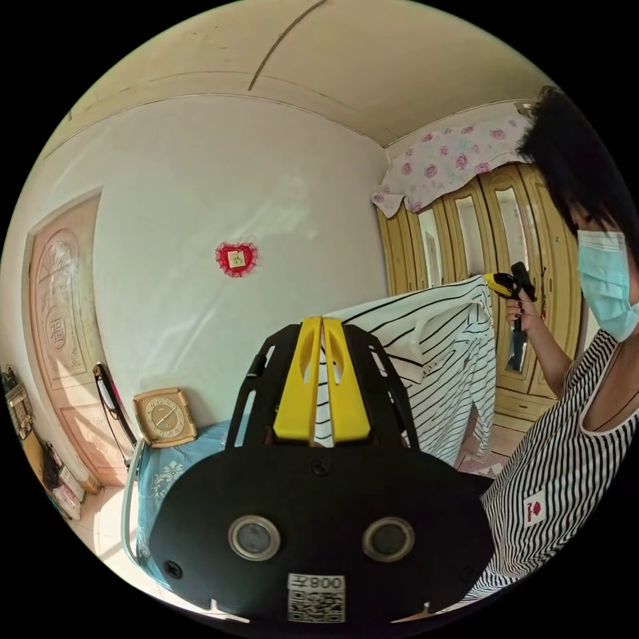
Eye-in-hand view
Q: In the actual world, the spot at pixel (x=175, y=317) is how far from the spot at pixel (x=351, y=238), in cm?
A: ~195.7 cm
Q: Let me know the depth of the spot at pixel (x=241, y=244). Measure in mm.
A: Estimated at 1470 mm.
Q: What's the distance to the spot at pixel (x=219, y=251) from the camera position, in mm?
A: 1388 mm from the camera.
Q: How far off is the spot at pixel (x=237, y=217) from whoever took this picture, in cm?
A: Roughly 140.0 cm.
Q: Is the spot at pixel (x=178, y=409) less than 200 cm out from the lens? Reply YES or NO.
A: YES
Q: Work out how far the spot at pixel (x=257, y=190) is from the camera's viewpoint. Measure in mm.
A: 1431 mm or so.
